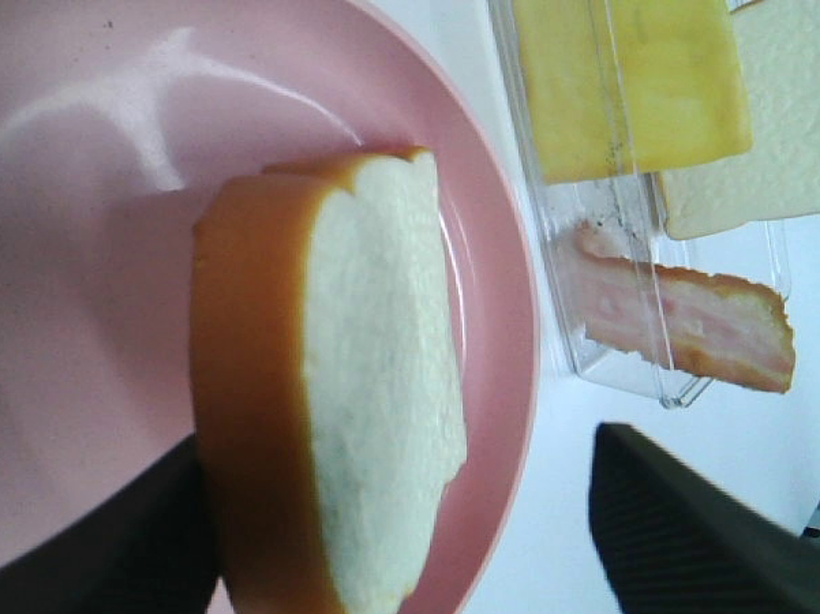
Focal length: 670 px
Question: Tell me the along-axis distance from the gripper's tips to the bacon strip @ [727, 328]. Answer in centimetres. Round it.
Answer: About 12 centimetres.

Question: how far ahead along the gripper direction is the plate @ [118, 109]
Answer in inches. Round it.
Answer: About 3 inches.

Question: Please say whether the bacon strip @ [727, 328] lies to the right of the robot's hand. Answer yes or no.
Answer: Yes.

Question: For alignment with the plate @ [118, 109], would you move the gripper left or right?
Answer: Left.

